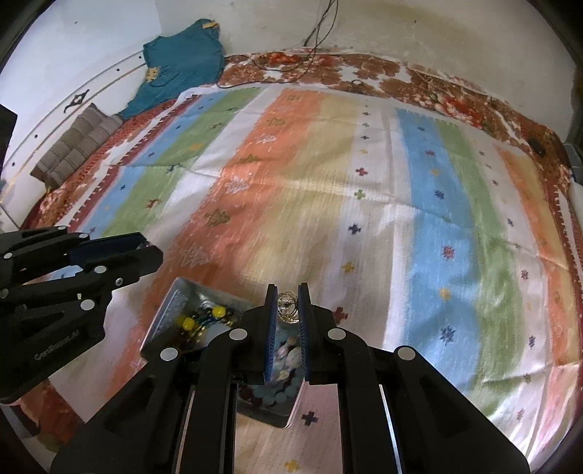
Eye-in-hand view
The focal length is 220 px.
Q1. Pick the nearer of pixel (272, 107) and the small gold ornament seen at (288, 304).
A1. small gold ornament seen at (288, 304)

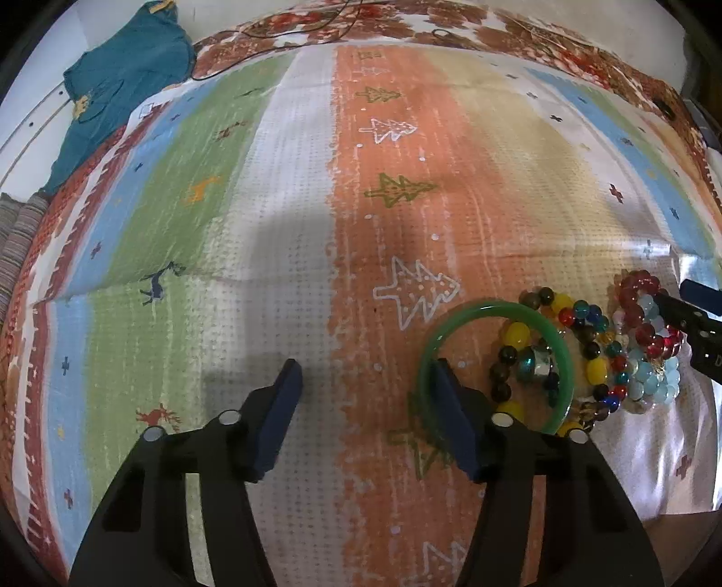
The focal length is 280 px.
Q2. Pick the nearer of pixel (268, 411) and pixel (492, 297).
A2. pixel (268, 411)

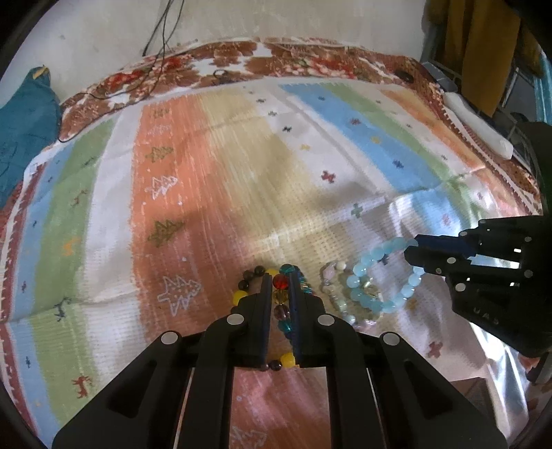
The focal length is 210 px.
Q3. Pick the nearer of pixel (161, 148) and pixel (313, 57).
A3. pixel (161, 148)

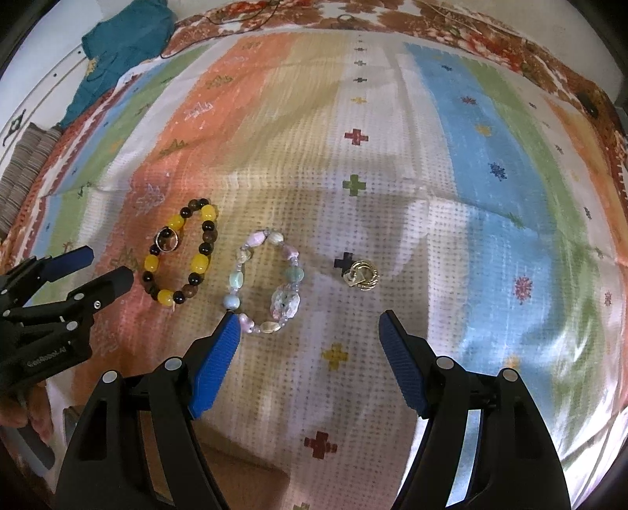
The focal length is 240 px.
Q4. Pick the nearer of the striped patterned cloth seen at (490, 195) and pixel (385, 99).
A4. striped patterned cloth seen at (490, 195)

